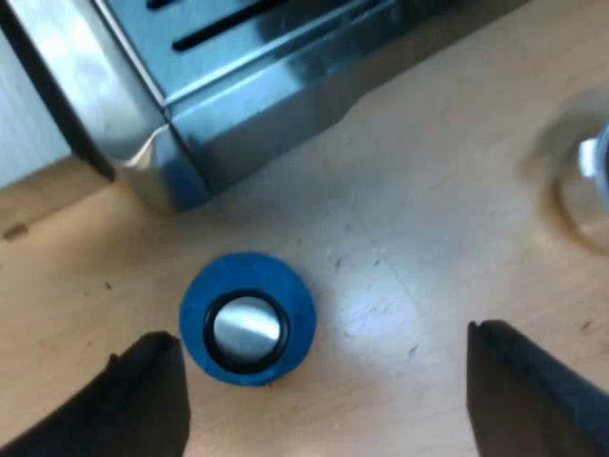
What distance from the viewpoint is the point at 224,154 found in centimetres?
20.1

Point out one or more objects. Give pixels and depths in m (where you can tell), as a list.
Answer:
- espresso machine (238, 95): 0.198 m
- glass (590, 181)
- blue tamper (247, 319): 0.213 m
- counter (409, 219): 0.254 m

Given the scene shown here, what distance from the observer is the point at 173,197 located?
202mm

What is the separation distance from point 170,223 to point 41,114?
67 millimetres

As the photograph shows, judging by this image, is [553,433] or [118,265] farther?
[118,265]

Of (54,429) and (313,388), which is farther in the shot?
(313,388)

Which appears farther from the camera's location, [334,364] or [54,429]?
[334,364]

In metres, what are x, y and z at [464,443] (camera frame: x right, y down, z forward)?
(0.063, 0.083, 0.241)

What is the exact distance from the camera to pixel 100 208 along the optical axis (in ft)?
0.784

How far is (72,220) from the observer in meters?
0.237

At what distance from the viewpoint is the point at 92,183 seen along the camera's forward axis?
0.741 ft

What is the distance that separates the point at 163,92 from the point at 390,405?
15.0 cm

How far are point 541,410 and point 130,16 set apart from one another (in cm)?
18.0

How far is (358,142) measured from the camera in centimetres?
25.8

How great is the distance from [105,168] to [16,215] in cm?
4.0

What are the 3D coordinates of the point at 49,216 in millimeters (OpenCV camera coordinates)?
(-106, -11, 235)

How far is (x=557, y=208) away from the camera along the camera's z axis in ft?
0.860

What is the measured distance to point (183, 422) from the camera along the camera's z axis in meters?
0.117
